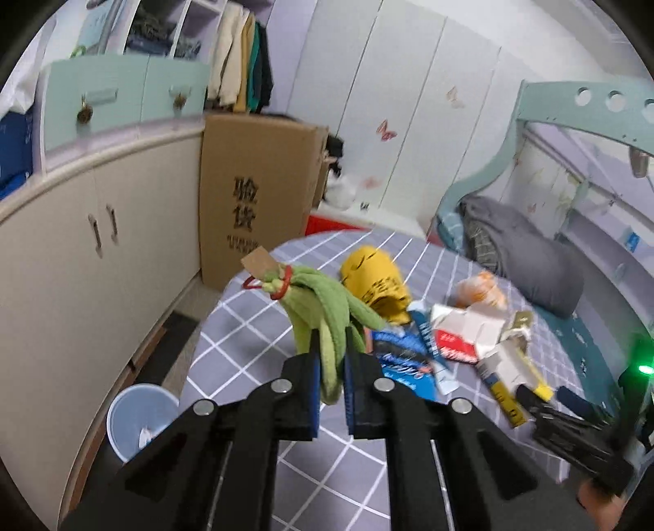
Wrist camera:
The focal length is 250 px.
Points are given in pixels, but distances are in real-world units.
The straight-line distance between the spot at pixel x=489, y=244 and the spot at pixel x=441, y=433 is 1225 mm.
The straight-line distance between the spot at pixel x=184, y=228 and the spot at pixel x=404, y=294 is 981 mm.
The straight-line distance between the spot at pixel x=341, y=409 and the spot at pixel x=316, y=131 is 838 mm.
From the viewpoint of this photo, the spot at pixel x=479, y=151 is 1269 mm away.
Between the spot at pixel x=404, y=294 and the spot at pixel x=184, y=228, the greater distance from the camera belongs to the spot at pixel x=184, y=228.
